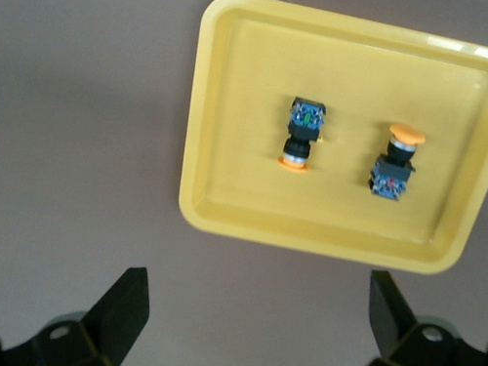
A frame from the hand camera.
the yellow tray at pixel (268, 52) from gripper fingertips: 283 millimeters
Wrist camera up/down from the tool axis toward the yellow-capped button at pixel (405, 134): up
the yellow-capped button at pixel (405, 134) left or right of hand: right
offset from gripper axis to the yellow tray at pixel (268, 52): left 7 millimeters; up 126 millimeters
